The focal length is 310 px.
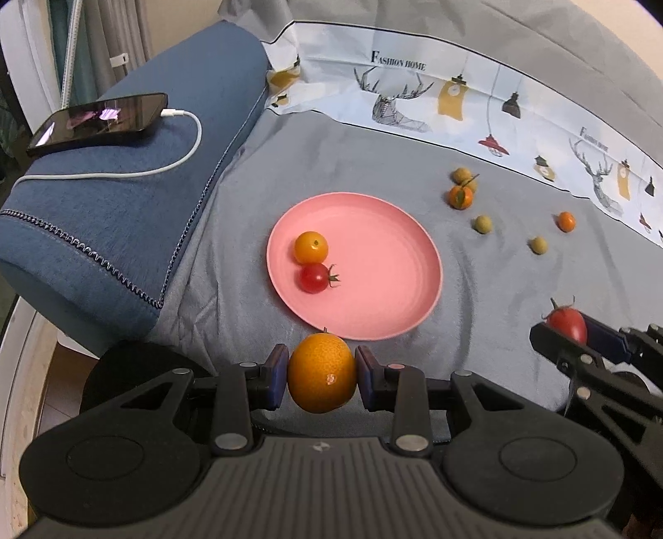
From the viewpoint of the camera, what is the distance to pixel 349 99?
0.566m

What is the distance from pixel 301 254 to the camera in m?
0.327

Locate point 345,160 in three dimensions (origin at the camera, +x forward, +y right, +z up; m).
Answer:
(0.466, 0.034, 0.186)

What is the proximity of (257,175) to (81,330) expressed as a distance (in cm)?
30.3

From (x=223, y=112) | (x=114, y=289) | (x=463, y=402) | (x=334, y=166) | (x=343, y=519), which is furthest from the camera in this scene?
(x=334, y=166)

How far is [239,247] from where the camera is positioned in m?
0.342

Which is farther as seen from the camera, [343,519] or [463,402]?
[463,402]

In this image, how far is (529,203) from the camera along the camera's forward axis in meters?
0.472

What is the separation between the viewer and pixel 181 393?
79mm

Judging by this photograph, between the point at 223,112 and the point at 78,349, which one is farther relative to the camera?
the point at 78,349

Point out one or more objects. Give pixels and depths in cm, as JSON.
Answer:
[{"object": "small orange fruit", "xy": [311, 247], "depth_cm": 32.3}, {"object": "orange kumquat", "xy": [322, 373], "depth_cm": 12.3}, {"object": "pink plate", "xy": [373, 265], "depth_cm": 35.7}, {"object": "cherry tomato", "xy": [314, 278], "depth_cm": 31.7}]

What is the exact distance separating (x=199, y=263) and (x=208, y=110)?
0.193 m

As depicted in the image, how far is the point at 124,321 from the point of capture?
21.5cm

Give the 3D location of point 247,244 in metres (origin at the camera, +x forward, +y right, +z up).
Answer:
(0.347, -0.088, 0.038)

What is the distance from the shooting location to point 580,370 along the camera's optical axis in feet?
0.351

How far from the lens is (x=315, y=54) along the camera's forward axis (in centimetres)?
54.0

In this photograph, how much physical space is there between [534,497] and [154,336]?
0.968ft

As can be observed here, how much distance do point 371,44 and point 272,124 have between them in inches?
11.81
